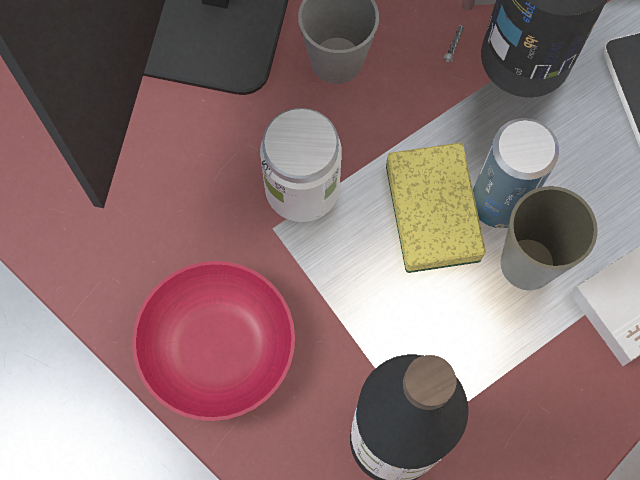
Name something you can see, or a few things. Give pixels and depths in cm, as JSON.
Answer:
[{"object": "bowl", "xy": [213, 340], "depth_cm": 91.7}, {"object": "jar", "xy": [301, 164], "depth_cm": 85.1}]

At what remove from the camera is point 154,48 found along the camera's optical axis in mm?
994

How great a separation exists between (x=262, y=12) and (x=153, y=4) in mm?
186

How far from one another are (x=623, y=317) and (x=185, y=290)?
1.249 feet

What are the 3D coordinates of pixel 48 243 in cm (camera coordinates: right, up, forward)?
(-24.6, -0.3, 94.7)

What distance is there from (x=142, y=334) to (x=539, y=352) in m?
0.35

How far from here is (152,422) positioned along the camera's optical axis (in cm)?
152.5

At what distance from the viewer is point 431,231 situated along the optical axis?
0.92 meters

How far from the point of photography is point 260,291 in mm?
912

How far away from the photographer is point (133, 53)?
0.81 m

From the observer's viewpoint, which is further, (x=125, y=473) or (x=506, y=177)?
(x=125, y=473)

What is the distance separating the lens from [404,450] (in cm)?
69.4

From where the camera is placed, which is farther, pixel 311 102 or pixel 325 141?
pixel 311 102

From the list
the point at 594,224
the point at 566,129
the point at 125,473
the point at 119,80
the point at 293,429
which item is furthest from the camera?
the point at 125,473

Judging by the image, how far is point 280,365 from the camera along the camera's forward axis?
2.921 ft

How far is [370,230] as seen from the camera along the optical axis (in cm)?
95.1

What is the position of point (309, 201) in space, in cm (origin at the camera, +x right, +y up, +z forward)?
(-0.9, 3.3, 89.6)

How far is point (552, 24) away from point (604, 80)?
16.2 centimetres
